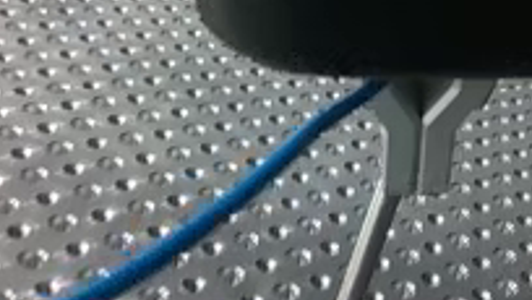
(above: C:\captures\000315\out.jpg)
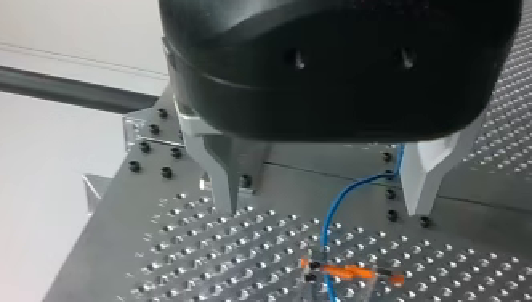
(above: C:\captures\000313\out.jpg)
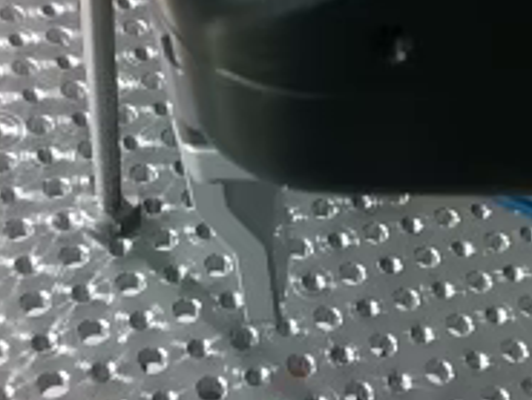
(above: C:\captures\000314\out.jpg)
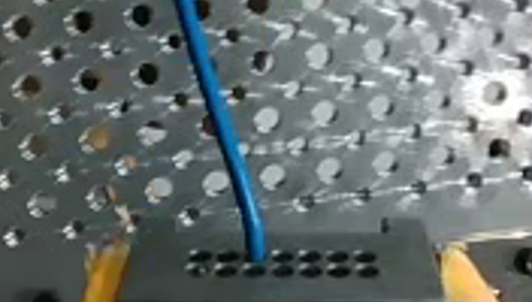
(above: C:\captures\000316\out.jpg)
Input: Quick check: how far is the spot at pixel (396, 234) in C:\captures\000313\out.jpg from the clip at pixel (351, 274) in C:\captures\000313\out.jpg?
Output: Roughly 261 mm in a straight line.
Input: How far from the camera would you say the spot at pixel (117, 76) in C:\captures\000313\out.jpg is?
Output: I'd estimate 1857 mm.
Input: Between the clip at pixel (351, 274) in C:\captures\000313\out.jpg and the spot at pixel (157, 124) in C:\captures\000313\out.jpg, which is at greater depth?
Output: The spot at pixel (157, 124) in C:\captures\000313\out.jpg is further away.
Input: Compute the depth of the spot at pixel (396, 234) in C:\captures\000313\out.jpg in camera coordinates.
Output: That's 426 mm.
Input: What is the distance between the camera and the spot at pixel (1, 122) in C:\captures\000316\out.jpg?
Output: Depth: 311 mm.
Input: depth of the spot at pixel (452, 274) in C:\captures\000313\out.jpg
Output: Roughly 398 mm.
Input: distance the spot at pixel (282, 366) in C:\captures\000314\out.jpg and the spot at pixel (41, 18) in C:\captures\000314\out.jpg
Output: Straight line: 169 mm.
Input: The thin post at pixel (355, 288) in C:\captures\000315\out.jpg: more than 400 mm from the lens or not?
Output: Nope.
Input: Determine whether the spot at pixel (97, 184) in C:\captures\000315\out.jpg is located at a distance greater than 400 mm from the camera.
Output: Nope.
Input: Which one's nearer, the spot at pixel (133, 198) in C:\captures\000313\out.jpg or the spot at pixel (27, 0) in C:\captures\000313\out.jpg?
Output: The spot at pixel (133, 198) in C:\captures\000313\out.jpg, I think.
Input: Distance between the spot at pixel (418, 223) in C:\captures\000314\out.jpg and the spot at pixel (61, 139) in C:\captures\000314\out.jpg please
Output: That's roughly 127 mm.
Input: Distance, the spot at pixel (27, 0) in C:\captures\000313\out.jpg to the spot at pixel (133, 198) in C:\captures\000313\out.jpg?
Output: approx 1600 mm
